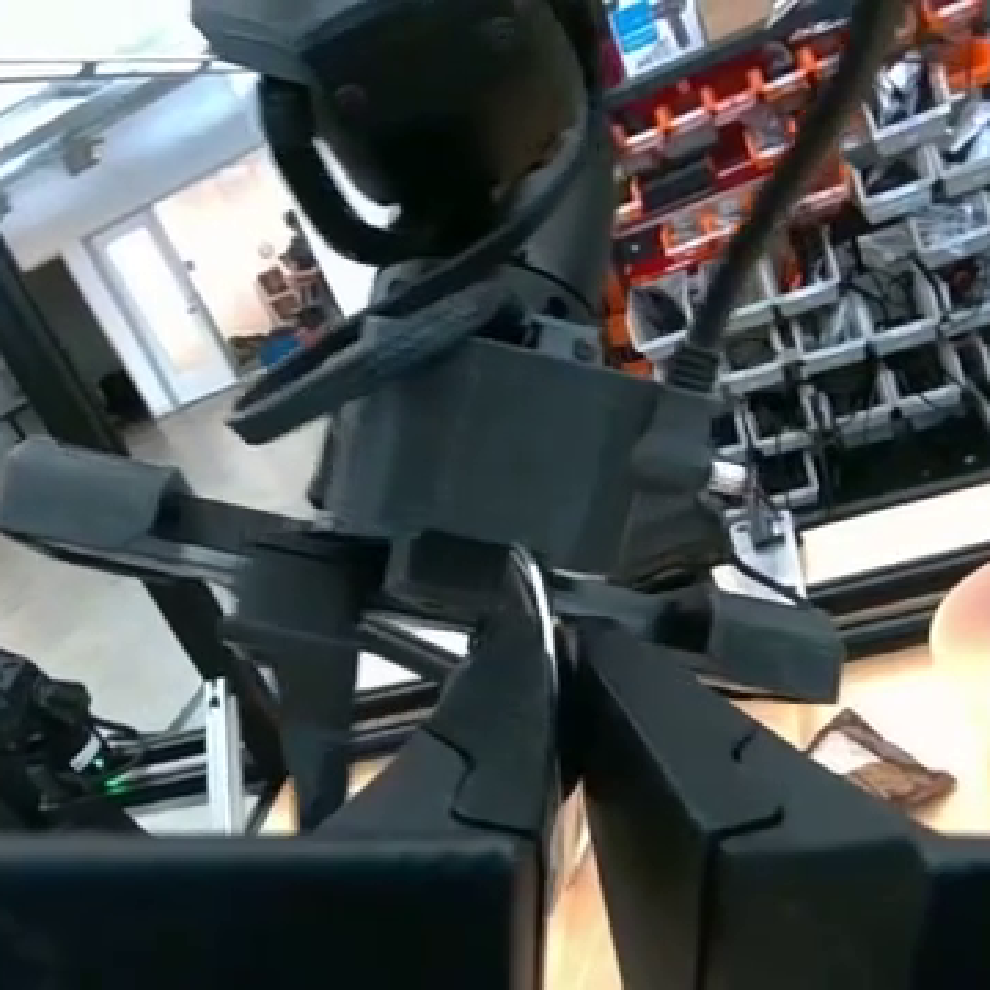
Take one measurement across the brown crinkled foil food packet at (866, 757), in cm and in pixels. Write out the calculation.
Physical span: about 7.5 cm
Edges: (822, 729), (931, 799)
Span in pixels = sqrt((931 - 822)^2 + (799 - 729)^2) = 130 px
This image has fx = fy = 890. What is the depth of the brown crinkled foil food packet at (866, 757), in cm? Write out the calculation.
Distance = focal length * physical span / span in pixels = 890 * 7.5 / 130 = 51.3 cm
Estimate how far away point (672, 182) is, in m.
2.054
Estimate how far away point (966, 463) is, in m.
2.104
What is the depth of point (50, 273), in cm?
485.1
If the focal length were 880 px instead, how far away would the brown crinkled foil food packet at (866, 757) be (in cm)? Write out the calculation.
Distance = focal length * physical span / span in pixels = 880 * 7.5 / 130 = 50.8 cm
